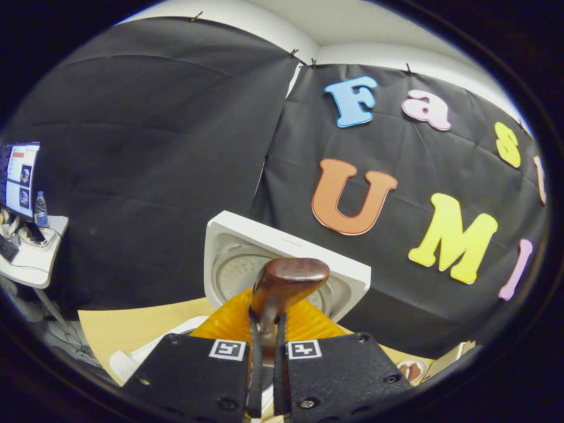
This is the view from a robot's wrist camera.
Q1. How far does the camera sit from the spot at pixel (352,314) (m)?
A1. The depth is 0.616 m.

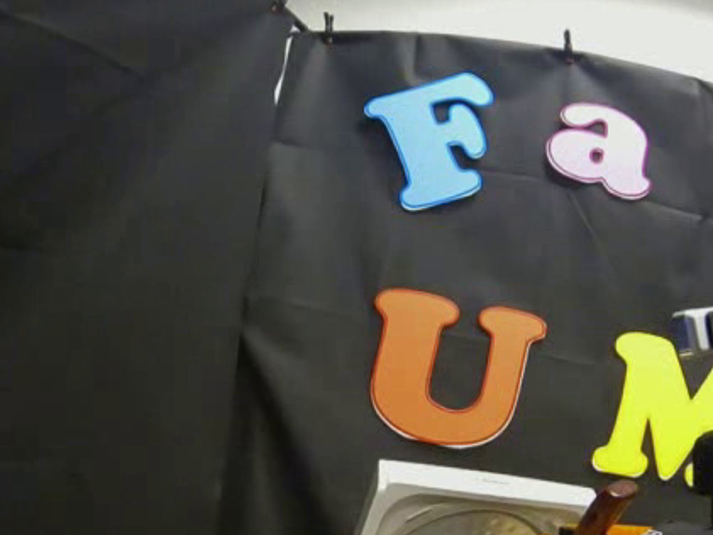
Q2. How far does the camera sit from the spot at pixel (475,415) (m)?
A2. The depth is 0.969 m.

